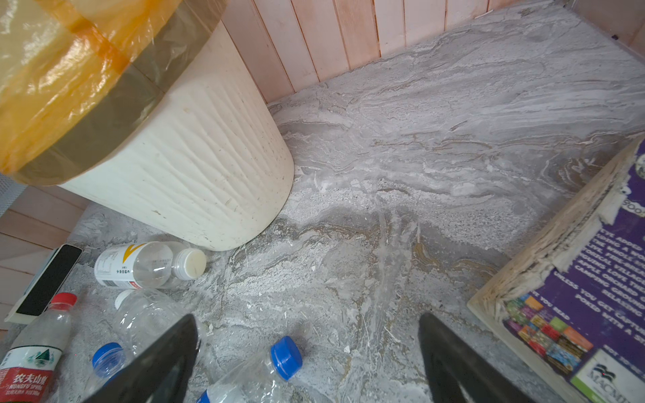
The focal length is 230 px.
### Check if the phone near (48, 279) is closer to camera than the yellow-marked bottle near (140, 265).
no

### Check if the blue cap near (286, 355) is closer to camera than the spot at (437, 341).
no

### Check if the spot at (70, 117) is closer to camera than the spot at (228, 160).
yes

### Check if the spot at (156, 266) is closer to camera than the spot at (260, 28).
yes

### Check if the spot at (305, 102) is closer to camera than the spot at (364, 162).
no

